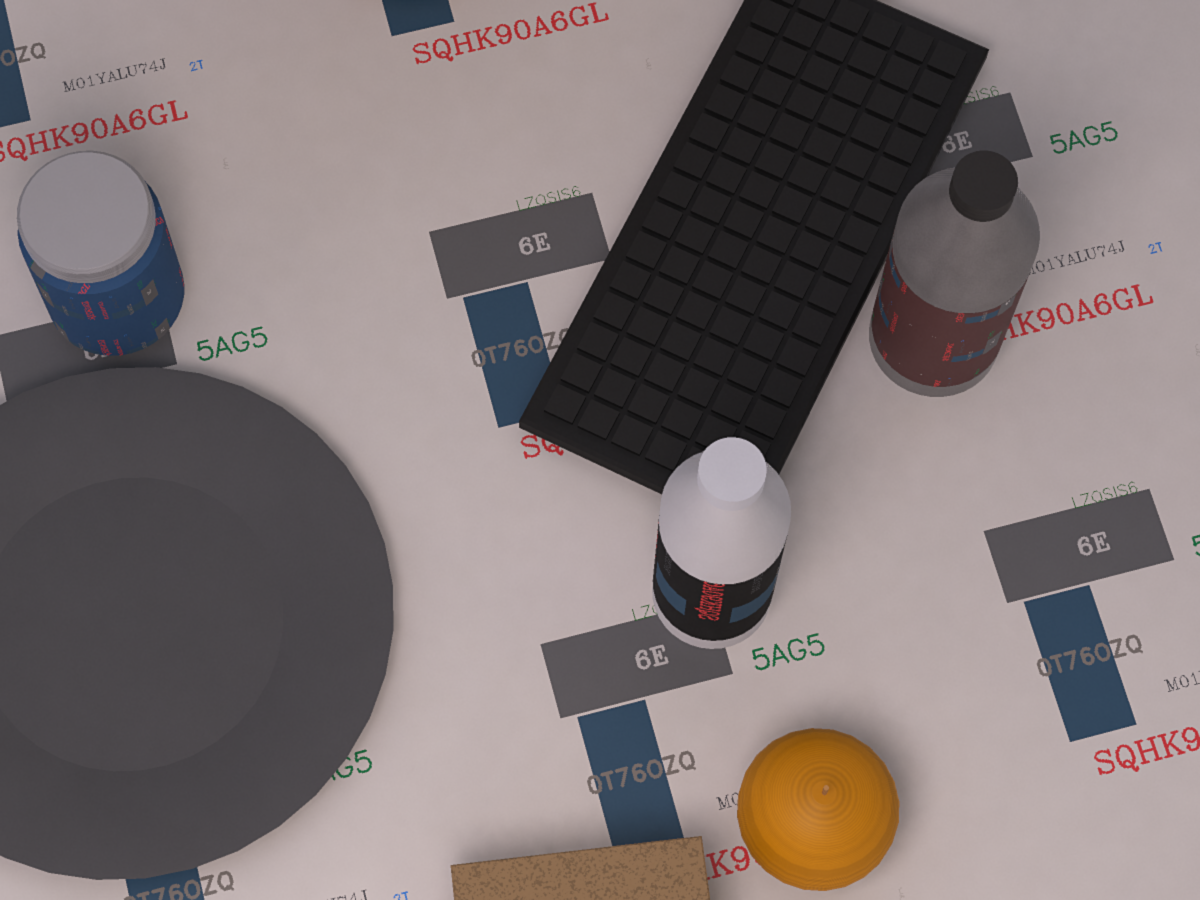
How far is the keyboard near column 755, row 237 from where the picture was taken? Report lengths in m. Leave out the unit.
1.47
I'd like the distance from the camera to the bottle near column 953, row 276. Report lengths in m. Leave out the unit.
1.33
Guess how far the plate near column 175, row 621 is from the lens. Report lengths in m. Leave out the unit.
1.41
Report the point-to-point distance between the bottle near column 953, row 276 and the keyboard near column 755, row 237. Report lengths in m. Leave out the unit.
0.17
Estimate the camera's range to the point at column 1110, row 542. Report lengths in m. Leave out the unit.
1.44
Camera-to-jar near column 100, row 253 range? Report lengths in m. Leave out the unit.
1.37
